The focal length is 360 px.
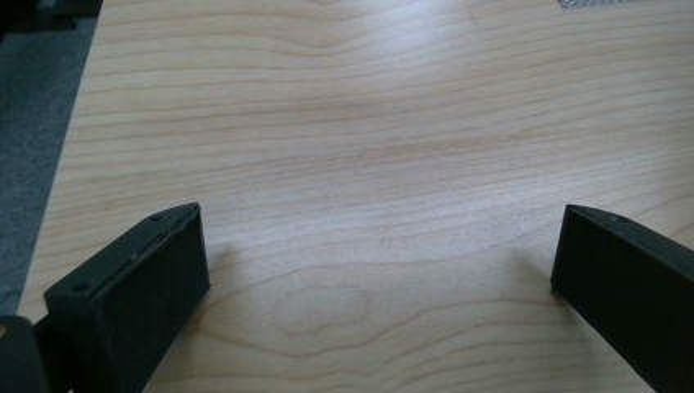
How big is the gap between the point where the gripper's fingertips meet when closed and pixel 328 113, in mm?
40

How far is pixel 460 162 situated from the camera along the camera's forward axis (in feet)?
0.368

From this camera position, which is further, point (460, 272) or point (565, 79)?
point (565, 79)

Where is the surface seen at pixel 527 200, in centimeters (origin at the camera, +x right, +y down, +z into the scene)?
(5.4, 0.1, 10.6)

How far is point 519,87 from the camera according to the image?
0.125 metres

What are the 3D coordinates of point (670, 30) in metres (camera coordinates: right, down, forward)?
(0.126, -0.065, 0.138)

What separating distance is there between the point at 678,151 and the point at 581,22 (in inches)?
2.45

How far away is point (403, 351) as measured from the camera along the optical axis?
0.291ft

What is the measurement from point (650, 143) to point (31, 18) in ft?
5.769

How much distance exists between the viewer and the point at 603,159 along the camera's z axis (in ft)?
0.369

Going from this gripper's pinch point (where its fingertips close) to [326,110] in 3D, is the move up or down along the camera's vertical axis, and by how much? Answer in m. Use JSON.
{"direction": "up", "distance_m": 0.037}

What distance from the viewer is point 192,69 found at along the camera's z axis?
5.11 inches

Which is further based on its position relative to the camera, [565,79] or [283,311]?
[565,79]

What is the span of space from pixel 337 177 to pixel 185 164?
4.9 cm

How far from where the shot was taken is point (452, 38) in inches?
5.36

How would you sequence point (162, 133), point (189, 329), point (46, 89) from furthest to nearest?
point (46, 89) > point (162, 133) > point (189, 329)

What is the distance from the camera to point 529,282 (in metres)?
0.096

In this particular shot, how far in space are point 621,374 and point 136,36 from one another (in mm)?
190

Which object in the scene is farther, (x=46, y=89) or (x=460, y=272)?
(x=46, y=89)

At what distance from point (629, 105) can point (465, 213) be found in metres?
0.074

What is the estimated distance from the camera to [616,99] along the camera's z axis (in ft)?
0.404

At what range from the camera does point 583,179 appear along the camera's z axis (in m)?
0.110

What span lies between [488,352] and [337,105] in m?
0.087

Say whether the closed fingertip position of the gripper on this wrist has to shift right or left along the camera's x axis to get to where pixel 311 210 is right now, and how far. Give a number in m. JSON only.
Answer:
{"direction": "left", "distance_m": 0.020}

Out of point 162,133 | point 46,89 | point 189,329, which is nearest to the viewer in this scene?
point 189,329

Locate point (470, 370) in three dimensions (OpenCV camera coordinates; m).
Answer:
(0.030, 0.043, 0.087)

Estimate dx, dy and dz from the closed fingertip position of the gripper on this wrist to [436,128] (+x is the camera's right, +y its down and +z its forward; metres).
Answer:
(0.020, -0.030, 0.004)
